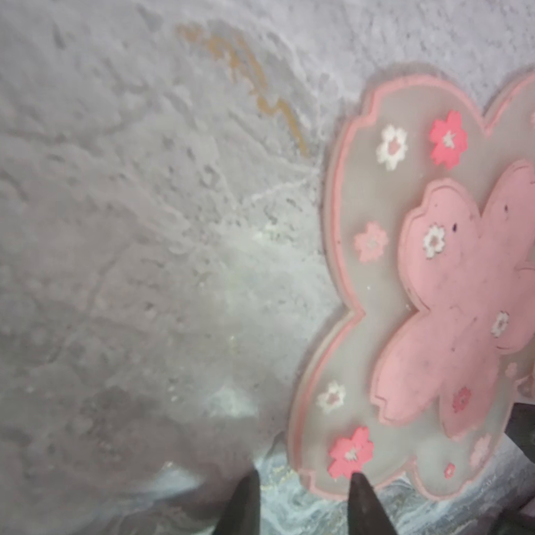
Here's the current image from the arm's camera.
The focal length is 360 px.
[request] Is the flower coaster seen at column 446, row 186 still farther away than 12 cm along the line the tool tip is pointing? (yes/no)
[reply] no
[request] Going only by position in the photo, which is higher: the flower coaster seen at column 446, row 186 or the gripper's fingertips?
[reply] the flower coaster seen at column 446, row 186
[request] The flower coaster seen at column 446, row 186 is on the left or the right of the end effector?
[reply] right
